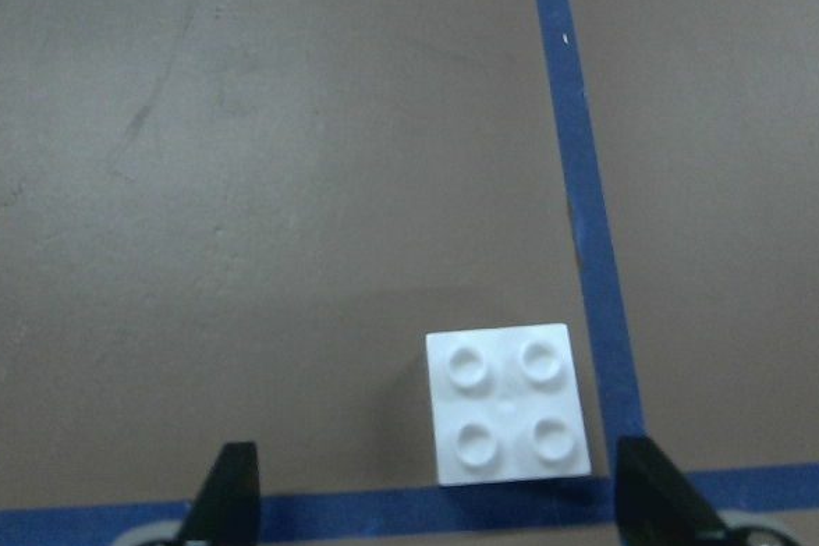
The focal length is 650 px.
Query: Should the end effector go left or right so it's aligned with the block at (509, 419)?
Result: Confirmed: right.
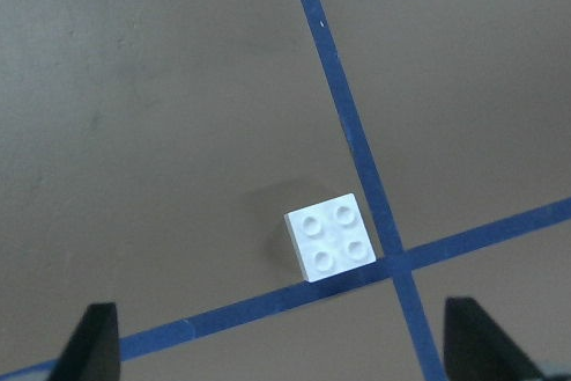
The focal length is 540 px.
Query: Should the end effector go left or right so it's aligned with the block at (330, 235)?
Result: Confirmed: right.
